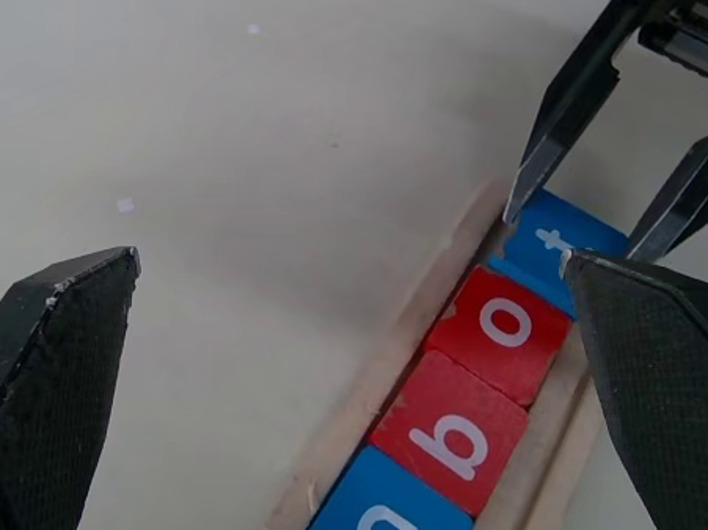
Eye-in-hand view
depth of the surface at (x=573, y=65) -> 0.180 m
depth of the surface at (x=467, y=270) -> 0.194 m
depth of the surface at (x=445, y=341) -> 0.173 m
